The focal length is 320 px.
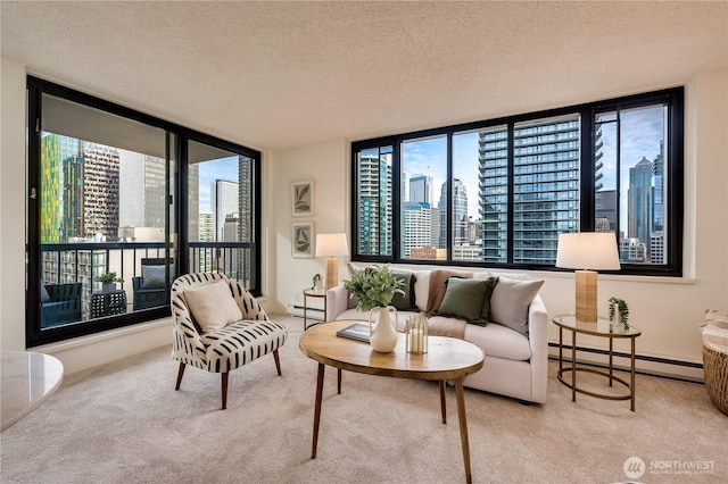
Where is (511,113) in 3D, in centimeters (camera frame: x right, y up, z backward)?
(155, 136, -335)

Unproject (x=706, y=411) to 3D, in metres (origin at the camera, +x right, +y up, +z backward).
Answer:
(2.28, -1.13, -2.11)

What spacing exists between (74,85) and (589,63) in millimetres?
4199

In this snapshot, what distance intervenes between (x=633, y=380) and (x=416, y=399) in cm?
144

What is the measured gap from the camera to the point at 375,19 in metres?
1.93

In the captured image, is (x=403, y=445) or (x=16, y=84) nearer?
(x=403, y=445)

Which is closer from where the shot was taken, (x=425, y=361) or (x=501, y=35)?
(x=425, y=361)

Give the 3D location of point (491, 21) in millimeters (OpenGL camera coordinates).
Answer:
(777, 1344, -1932)

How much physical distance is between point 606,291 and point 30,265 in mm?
4958

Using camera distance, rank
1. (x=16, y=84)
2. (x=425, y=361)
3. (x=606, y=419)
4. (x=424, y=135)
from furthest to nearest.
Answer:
(x=424, y=135) > (x=16, y=84) > (x=606, y=419) > (x=425, y=361)

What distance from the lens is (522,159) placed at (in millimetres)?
3389

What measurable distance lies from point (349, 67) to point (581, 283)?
97.4 inches

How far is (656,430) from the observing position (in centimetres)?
192

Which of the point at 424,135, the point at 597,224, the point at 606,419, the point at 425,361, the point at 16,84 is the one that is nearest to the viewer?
the point at 425,361

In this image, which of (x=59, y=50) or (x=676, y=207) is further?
(x=676, y=207)

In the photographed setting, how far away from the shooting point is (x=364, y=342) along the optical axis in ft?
6.29

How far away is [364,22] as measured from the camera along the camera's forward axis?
76.7 inches

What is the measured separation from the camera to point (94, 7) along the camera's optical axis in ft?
5.99

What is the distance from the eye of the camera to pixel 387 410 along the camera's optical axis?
211 cm

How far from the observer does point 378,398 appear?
2.28m

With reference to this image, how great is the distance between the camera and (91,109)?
9.83 ft

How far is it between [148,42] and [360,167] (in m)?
2.64

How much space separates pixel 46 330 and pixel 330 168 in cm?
330
